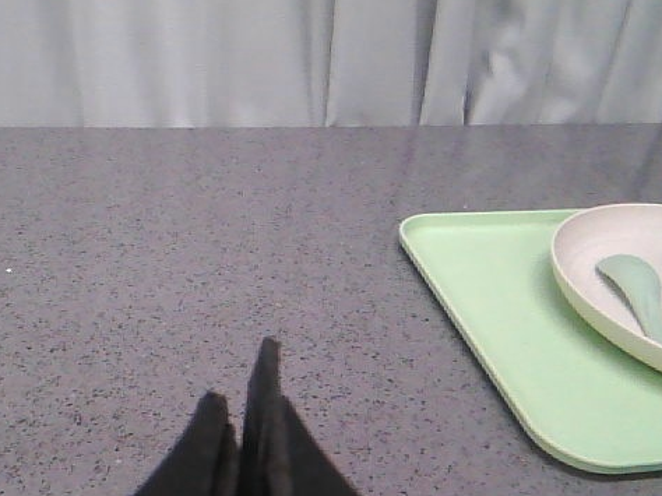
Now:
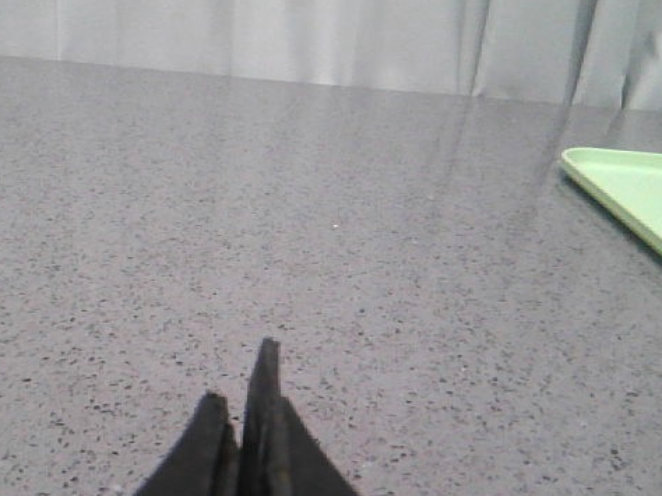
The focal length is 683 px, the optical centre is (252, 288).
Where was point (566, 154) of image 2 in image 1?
[403, 227]
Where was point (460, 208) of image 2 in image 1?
[304, 315]
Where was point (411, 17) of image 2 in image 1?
[258, 55]
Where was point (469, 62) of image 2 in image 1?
[319, 93]
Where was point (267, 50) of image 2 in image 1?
[117, 97]
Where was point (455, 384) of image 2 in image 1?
out of view
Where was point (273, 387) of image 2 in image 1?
on the gripper
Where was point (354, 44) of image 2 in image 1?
[204, 84]
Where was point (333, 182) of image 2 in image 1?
[184, 292]
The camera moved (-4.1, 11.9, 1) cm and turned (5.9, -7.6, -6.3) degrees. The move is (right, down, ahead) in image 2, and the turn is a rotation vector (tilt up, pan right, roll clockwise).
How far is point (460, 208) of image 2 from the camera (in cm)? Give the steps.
Match in image 1: (304, 315)
Lens distortion: small
Without the rotation = (304, 315) rotated by (-5.9, 7.6, 6.3) degrees = (390, 398)
Shift in y = 398 - 208 = 190 px
Pixels from centre = 398 - 288 = 110 px
Depth = (focal length × move down - pixels from centre × move ahead) / shift = (683 × 11.9 - 110 × 1) / 190 = (8127.7 - 110) / 190 = 8017.7 / 190 = 42.2 cm
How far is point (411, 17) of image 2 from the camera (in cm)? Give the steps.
Match in image 1: (258, 55)
Lens distortion: small
Without the rotation = (258, 55) rotated by (-5.9, 7.6, 6.3) degrees = (369, 136)
Shift in y = 136 - 17 = 119 px
Pixels from centre = 136 - 288 = -152 px
Depth = (focal length × move down - pixels from centre × move ahead) / shift = (683 × 11.9 - (-152) × 1) / 119 = (8127.7 - (-152)) / 119 = 8279.7 / 119 = 69.6 cm
